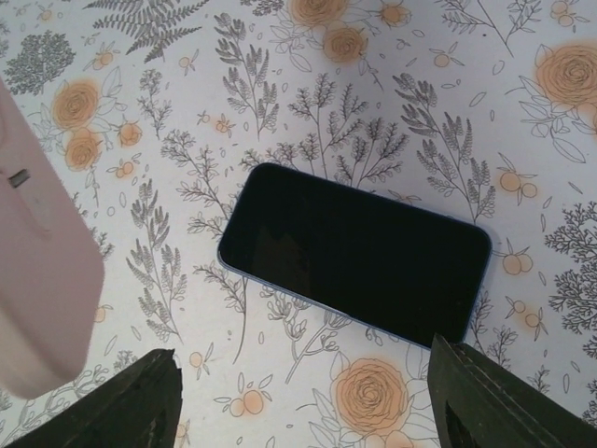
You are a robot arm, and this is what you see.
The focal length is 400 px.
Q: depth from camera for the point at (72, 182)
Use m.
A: I'd estimate 0.287 metres.
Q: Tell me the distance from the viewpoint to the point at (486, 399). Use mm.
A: About 70 millimetres.
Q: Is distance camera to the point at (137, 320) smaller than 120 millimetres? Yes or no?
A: no
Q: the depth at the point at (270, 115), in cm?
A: Around 26.8 centimetres.
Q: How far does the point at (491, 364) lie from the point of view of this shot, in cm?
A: Approximately 7.9 centimetres.
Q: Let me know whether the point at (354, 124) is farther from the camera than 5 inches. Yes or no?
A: yes
